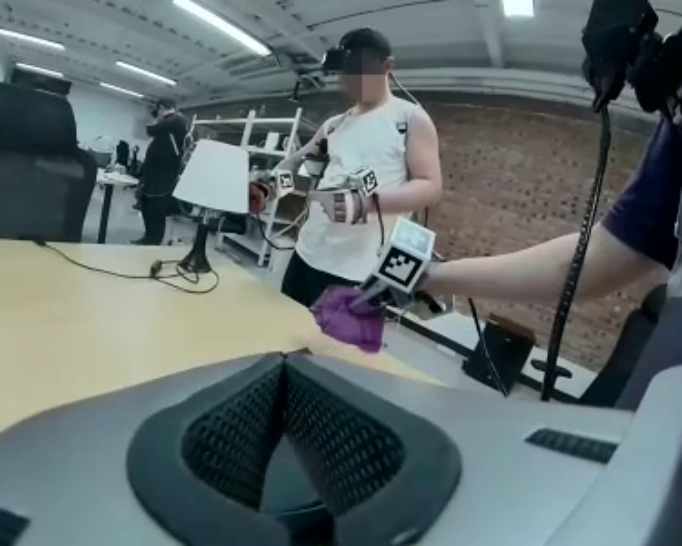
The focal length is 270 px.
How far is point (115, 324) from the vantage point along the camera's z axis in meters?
0.369

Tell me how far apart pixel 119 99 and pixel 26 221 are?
222.86 inches

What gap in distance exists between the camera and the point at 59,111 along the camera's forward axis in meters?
0.413

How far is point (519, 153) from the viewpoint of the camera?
2389mm

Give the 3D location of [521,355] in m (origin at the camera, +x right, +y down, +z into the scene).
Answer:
(1.461, 0.696, 2.130)

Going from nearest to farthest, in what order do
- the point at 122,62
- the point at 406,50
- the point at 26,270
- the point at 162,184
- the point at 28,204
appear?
the point at 26,270 < the point at 28,204 < the point at 162,184 < the point at 406,50 < the point at 122,62

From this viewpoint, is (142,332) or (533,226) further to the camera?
(533,226)

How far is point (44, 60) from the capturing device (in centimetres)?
235.6

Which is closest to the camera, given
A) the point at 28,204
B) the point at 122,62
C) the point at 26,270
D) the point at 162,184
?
the point at 26,270

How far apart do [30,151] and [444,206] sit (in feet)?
10.186

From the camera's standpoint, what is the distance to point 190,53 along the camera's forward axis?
9.605 ft

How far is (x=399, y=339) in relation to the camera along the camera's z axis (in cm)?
275.5

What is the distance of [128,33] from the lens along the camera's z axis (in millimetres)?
2364

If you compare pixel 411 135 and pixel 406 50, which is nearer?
pixel 411 135

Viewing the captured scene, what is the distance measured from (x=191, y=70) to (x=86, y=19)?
1.988 meters

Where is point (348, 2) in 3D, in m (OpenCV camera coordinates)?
(0.207, -2.520, 1.883)

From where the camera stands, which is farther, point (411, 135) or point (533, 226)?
point (533, 226)

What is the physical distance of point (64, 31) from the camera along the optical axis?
1954mm

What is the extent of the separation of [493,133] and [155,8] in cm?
431.4

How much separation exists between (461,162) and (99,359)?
3136 millimetres

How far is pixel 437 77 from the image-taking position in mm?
2413

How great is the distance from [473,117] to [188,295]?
123.53 inches

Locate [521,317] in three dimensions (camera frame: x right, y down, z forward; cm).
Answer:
(167.5, 45.0, 246.8)
